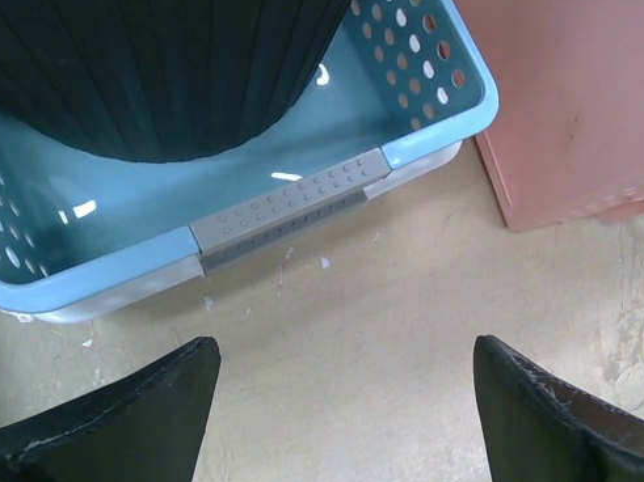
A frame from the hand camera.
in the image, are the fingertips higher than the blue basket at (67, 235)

no

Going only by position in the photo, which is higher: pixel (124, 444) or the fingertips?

the fingertips

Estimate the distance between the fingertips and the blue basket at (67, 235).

17.1 cm

